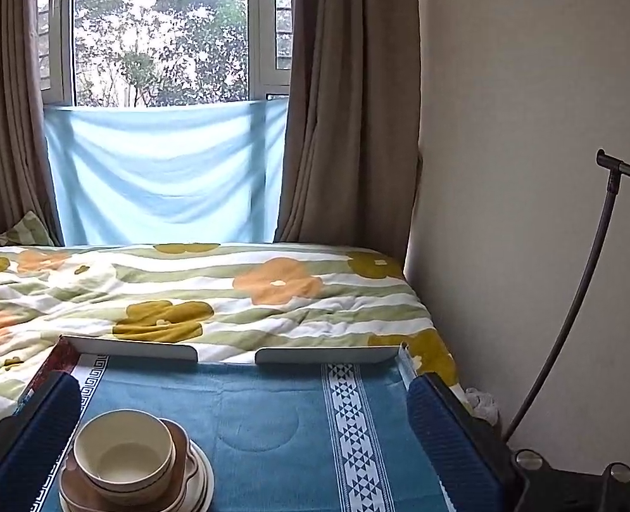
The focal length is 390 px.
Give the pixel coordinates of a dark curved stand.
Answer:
[583,289]

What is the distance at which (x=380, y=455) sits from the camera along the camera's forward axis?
0.520 metres

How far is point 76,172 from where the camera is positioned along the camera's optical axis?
1.611 metres

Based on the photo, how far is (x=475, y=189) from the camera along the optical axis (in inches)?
46.96

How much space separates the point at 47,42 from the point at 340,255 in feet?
5.688

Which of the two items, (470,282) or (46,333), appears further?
(470,282)

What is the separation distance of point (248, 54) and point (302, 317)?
1.204 meters

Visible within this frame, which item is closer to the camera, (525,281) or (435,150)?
(525,281)

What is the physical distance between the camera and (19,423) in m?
0.075

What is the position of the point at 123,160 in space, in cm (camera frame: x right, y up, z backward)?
(-88.9, 46.3, -164.3)

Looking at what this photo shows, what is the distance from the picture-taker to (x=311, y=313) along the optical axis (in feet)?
3.944

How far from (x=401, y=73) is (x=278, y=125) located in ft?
2.015

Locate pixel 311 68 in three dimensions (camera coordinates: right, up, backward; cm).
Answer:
(1.0, 77.9, -149.3)

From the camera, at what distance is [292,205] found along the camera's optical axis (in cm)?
171.6

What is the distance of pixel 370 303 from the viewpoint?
1.257 metres

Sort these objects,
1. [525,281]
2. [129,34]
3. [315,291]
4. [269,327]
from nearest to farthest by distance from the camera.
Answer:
[525,281]
[269,327]
[315,291]
[129,34]

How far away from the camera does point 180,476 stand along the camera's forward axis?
1.196ft

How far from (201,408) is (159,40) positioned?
166.0cm
